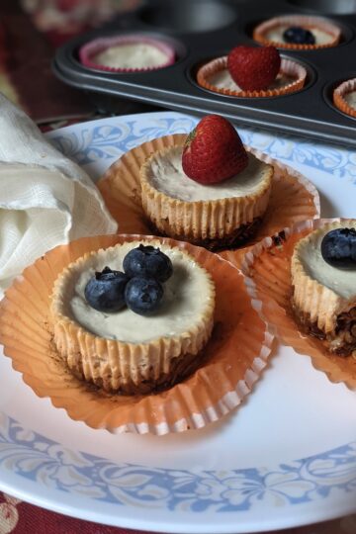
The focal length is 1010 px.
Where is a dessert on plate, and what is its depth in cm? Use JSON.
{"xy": [133, 316], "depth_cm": 40.7}
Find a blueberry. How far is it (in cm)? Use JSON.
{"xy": [147, 263], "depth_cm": 40.6}
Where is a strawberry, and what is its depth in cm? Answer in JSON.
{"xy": [214, 151], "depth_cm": 47.0}
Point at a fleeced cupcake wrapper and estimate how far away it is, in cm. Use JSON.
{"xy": [275, 219], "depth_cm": 50.0}
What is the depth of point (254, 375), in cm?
41.5
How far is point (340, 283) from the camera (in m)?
0.42
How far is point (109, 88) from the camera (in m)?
0.60
